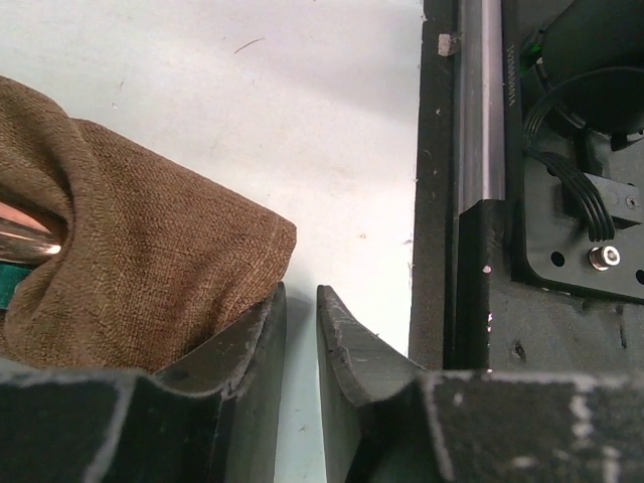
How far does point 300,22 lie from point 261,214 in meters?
0.106

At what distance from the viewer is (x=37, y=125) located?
0.396ft

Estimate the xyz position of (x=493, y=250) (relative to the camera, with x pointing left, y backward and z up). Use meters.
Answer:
(-0.069, -0.179, -0.003)

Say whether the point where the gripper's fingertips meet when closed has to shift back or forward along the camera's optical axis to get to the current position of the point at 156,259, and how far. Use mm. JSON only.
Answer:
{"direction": "back", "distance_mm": 26}

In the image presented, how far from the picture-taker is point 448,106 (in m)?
0.223

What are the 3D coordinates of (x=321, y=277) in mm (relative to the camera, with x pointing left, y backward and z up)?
(0, -161, -13)

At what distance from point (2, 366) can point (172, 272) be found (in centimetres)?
6.1

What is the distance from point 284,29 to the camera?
0.190 meters

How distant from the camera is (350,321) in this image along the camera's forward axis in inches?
4.24

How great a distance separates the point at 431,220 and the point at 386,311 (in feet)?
0.178

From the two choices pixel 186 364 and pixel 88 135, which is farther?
pixel 88 135

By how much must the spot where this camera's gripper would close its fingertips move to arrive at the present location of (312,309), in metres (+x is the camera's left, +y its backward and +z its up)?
(-0.006, -0.007, -0.006)

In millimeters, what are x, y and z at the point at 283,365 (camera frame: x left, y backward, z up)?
(13, -147, -43)

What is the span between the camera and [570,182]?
0.580ft

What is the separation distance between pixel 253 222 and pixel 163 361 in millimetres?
49

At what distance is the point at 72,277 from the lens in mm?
111

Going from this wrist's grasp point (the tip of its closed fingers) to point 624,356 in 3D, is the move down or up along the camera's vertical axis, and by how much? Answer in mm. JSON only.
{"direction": "down", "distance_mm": 28}

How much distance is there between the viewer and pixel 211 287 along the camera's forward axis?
0.125 metres

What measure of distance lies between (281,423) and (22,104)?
0.126 m

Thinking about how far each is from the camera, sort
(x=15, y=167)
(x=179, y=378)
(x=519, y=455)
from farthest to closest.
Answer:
(x=15, y=167) → (x=179, y=378) → (x=519, y=455)

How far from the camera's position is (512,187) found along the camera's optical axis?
0.611 feet

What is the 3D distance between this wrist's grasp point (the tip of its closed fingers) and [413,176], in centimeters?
7.4

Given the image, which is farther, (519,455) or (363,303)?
(363,303)

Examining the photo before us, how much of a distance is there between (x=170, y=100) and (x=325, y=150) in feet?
0.210

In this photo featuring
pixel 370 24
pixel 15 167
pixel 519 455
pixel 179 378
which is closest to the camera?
pixel 519 455

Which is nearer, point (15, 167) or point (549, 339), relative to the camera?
point (15, 167)

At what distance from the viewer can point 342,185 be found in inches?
6.86
